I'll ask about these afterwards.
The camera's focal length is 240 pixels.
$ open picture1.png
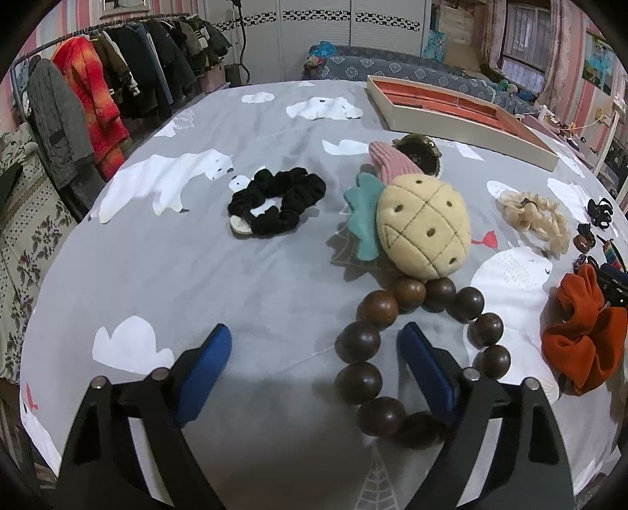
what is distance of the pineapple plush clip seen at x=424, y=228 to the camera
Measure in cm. 10.8
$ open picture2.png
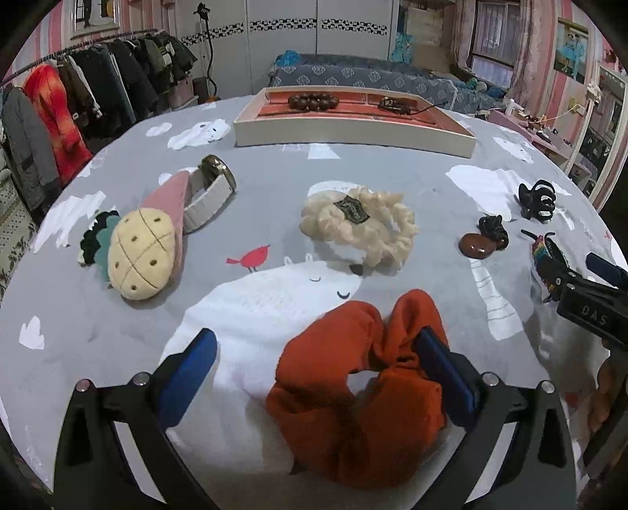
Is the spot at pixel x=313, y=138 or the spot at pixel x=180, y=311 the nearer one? spot at pixel x=180, y=311
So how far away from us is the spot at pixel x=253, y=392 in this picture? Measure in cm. 10.6
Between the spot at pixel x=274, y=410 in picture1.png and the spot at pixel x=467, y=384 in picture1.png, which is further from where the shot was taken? spot at pixel x=274, y=410 in picture1.png
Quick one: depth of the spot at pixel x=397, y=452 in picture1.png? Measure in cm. 7.8
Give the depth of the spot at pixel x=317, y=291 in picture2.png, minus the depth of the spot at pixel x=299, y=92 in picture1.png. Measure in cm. -22.2
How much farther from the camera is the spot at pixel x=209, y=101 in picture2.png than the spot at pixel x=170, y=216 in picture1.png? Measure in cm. 223.8
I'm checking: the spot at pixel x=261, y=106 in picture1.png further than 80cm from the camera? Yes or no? No.
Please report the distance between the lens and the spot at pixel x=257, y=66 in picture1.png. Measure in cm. 253.0
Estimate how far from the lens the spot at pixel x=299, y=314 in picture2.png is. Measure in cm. 13.5
